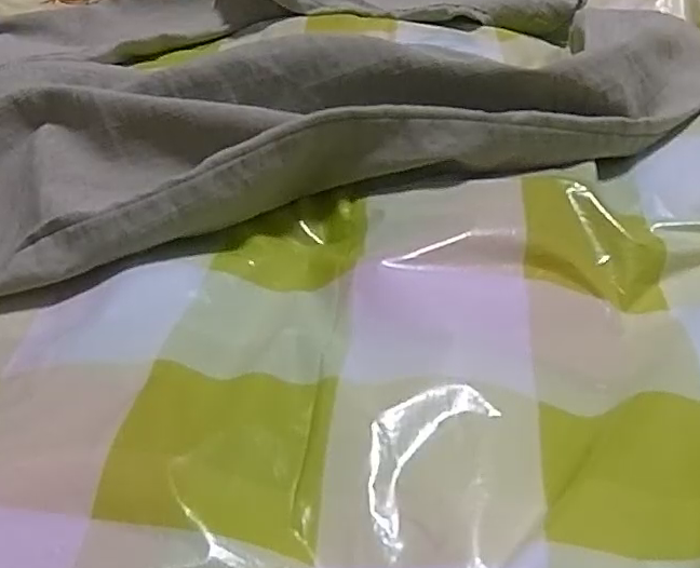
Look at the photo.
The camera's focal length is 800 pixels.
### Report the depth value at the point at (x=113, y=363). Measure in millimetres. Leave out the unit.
223

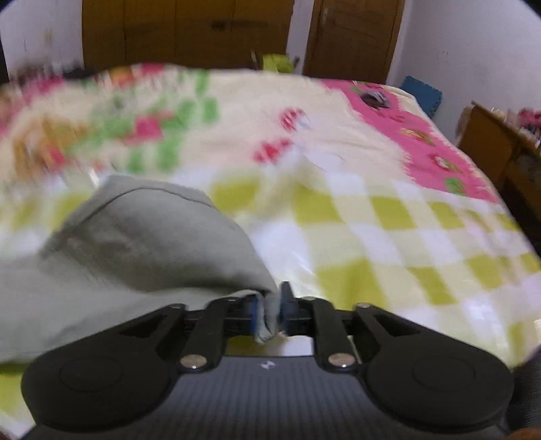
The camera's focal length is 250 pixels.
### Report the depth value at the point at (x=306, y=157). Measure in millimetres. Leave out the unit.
356

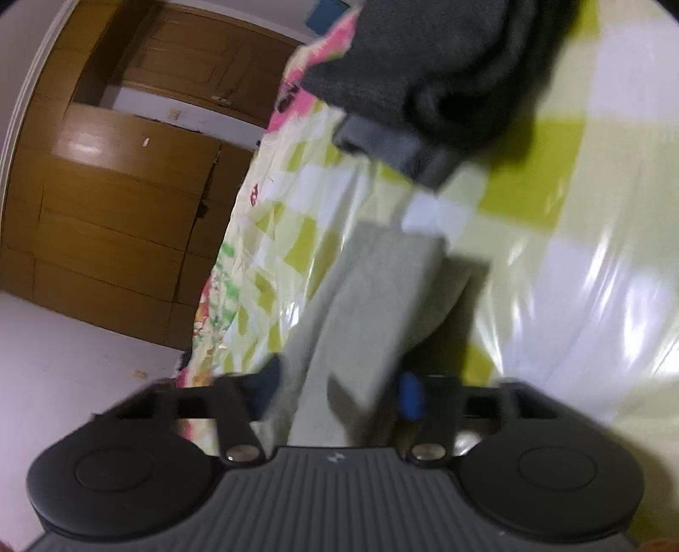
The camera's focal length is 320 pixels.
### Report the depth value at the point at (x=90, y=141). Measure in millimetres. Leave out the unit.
1492

